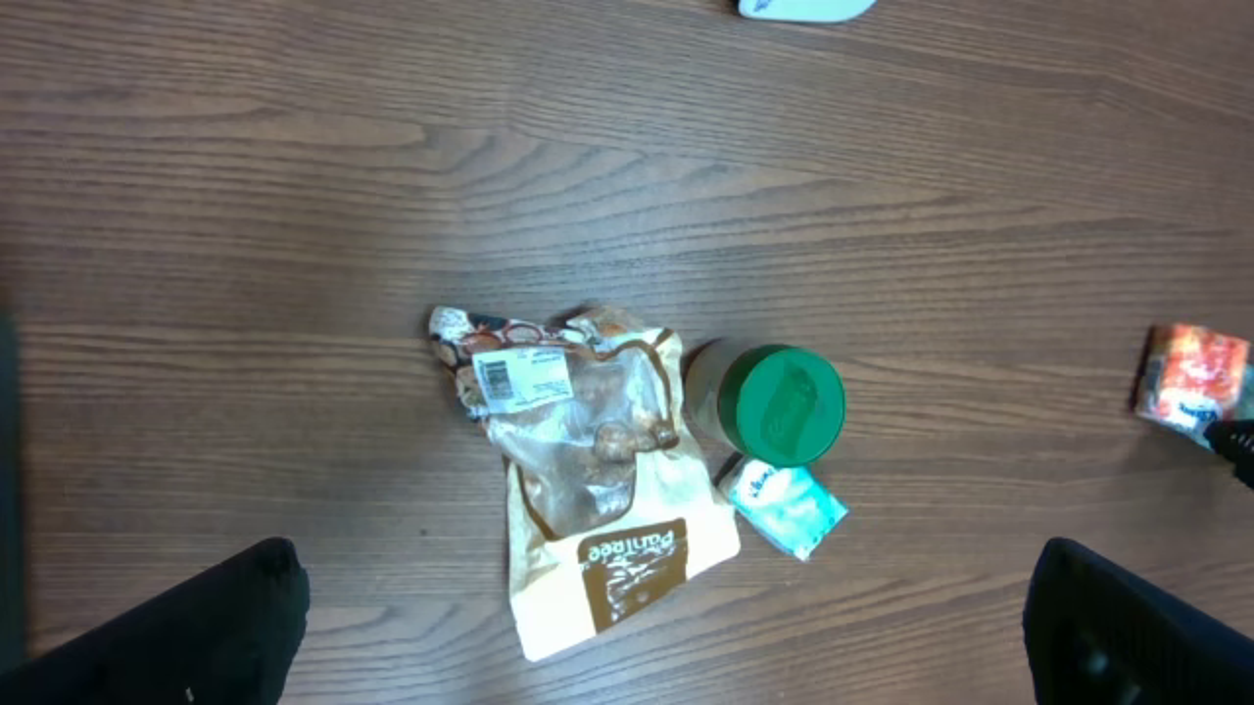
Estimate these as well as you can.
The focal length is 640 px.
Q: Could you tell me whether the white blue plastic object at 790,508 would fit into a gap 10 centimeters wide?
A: yes
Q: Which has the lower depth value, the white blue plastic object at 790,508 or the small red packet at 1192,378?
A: white blue plastic object
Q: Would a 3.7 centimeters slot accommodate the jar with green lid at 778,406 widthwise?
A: no
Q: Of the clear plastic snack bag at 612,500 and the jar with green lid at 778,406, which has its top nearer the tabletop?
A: clear plastic snack bag
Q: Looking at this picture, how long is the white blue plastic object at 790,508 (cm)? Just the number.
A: 7.5
